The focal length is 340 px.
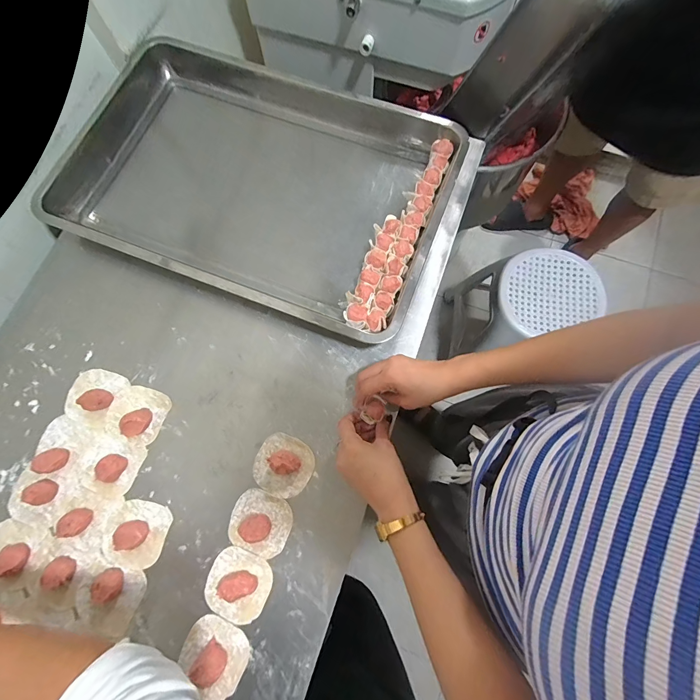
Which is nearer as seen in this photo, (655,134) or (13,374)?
(13,374)

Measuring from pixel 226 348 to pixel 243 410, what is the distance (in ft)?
0.32

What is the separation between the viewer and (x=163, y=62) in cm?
61.8

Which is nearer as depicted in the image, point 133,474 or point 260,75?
point 133,474

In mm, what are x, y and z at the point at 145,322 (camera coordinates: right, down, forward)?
(-312, -42, 525)

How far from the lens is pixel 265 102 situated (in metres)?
0.61

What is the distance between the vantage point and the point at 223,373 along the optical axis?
1.638 ft

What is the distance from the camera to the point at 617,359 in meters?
0.33

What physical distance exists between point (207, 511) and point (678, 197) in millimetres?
1349

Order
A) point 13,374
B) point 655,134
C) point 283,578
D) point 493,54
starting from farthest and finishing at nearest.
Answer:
point 655,134 → point 493,54 → point 13,374 → point 283,578

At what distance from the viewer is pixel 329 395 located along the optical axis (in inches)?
19.47

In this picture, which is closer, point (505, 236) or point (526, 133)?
point (526, 133)

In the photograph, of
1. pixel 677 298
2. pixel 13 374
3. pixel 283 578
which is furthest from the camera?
pixel 677 298

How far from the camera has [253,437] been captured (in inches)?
18.66

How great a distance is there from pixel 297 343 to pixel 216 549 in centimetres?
29.0

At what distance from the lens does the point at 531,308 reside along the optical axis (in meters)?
0.89

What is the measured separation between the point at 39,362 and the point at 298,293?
391 mm

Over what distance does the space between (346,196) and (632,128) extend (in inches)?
31.80

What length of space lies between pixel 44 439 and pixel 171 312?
0.793 ft

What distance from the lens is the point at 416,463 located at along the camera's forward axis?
1.28 meters

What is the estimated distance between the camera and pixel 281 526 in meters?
0.45

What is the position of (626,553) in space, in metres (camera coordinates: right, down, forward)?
(0.139, 0.103, 0.174)

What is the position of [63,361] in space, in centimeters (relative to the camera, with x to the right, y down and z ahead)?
(-42.2, 1.7, 50.7)
